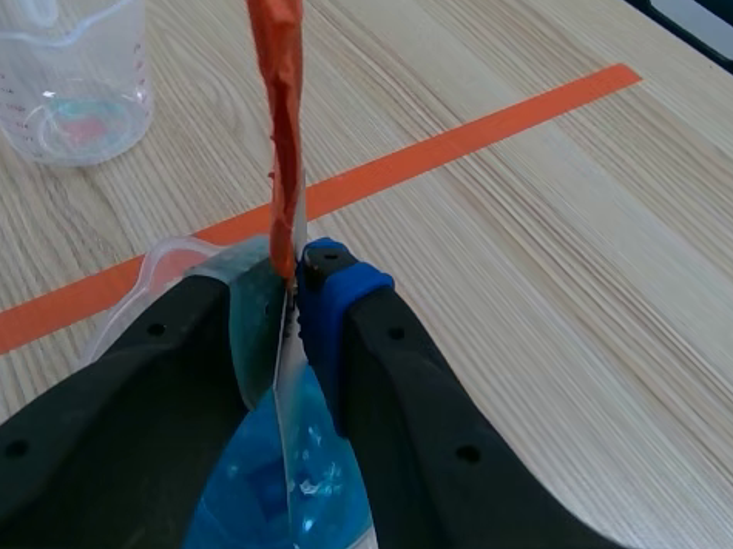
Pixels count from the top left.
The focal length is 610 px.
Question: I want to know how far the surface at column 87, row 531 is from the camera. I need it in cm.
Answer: 6.8 cm from the camera.

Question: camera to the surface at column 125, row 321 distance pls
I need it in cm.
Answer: Around 25.9 cm.

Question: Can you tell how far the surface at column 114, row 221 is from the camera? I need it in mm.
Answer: About 286 mm from the camera.

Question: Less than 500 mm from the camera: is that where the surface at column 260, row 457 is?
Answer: Yep

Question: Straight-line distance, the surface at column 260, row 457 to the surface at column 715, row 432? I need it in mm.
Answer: Around 192 mm, point to point.

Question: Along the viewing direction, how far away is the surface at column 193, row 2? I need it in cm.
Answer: About 38.8 cm from the camera.

